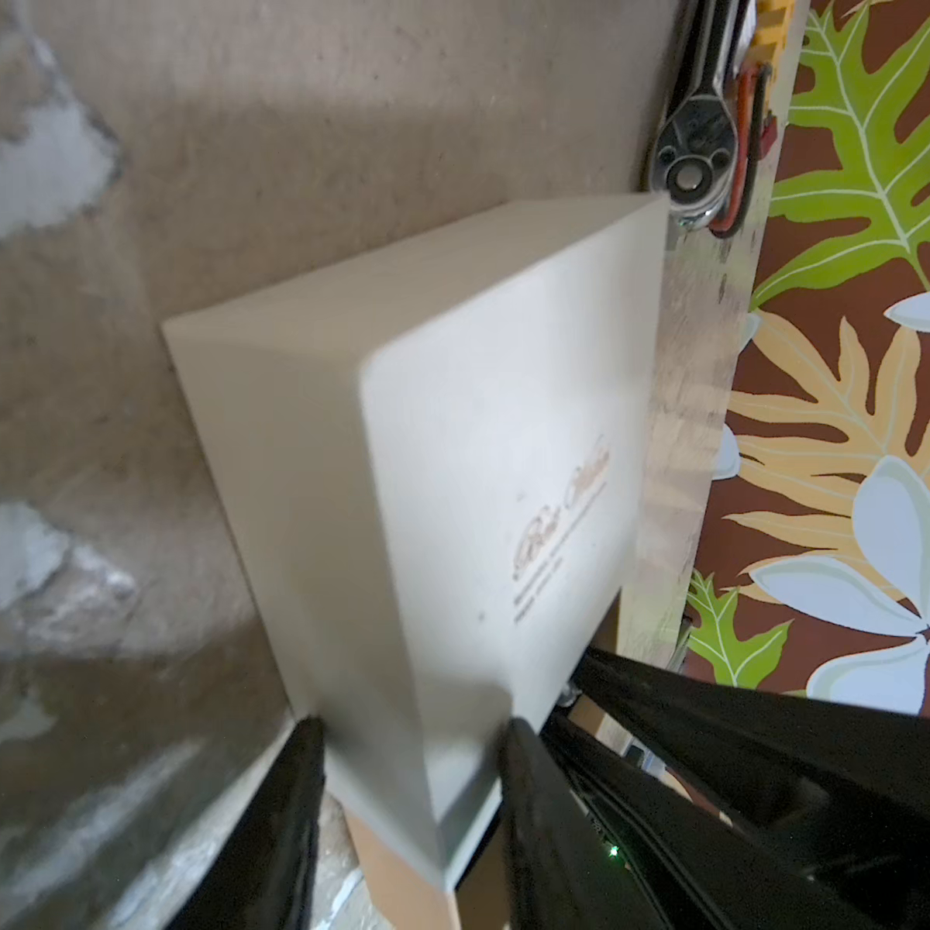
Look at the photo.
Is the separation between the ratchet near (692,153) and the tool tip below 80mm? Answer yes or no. No.
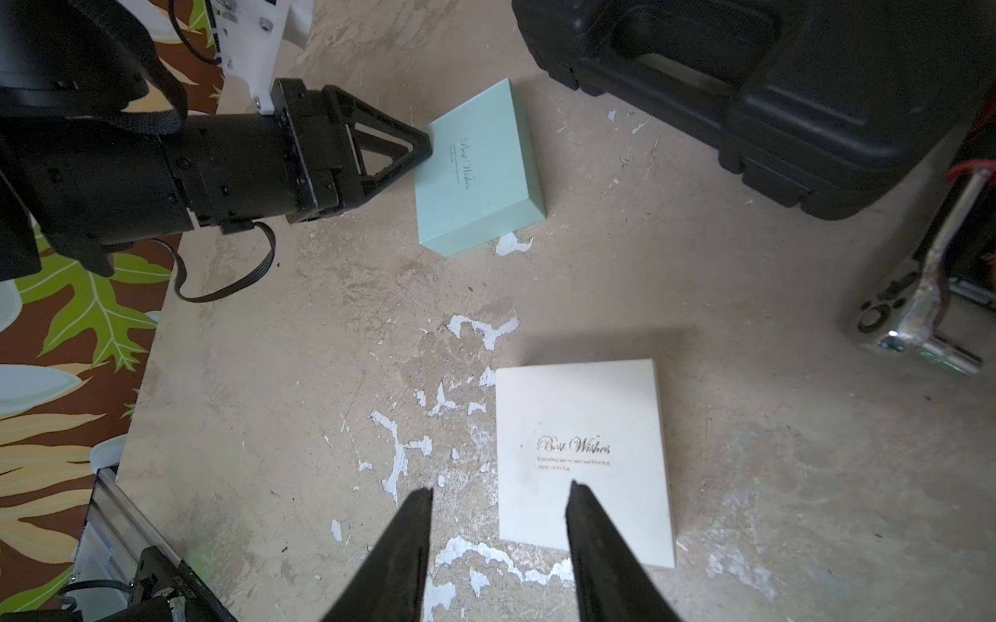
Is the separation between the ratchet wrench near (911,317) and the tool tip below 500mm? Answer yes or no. Yes.
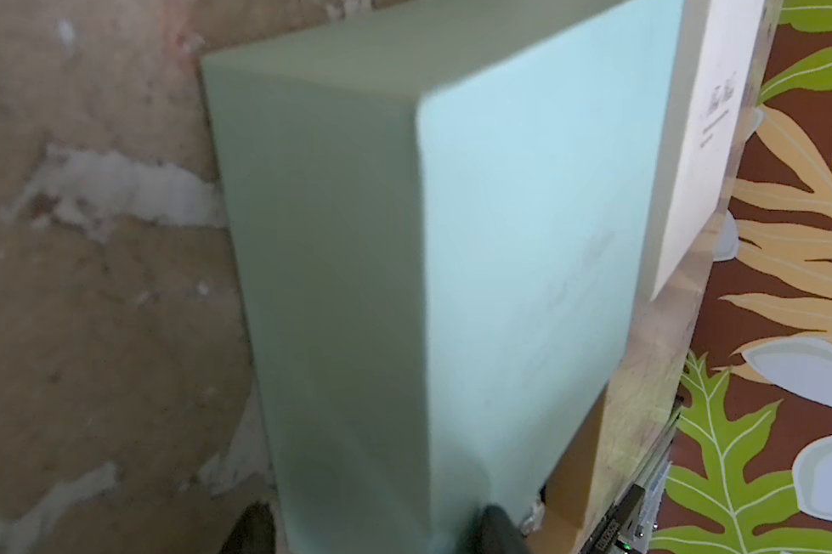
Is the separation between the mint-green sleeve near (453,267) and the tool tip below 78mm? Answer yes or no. Yes.
